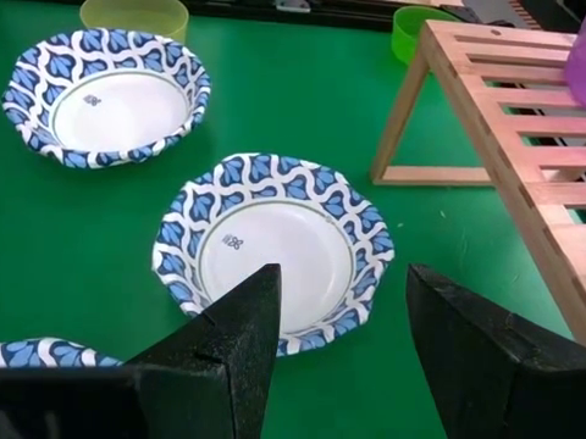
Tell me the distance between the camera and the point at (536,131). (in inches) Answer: Somewhere near 8.4 in.
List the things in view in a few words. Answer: patterned bowls, slatted wooden rack, yellow and green containers, purple object
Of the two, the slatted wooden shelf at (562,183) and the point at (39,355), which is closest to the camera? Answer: That would be the slatted wooden shelf at (562,183).
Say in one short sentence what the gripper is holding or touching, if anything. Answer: The gripper isn't holding anything.
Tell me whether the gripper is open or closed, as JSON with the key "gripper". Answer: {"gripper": "open"}
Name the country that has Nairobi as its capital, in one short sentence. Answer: Nairobi is the capital of Kenya.
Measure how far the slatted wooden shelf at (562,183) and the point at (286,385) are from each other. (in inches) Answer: approx 8.5 in
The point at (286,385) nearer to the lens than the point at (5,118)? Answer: yes
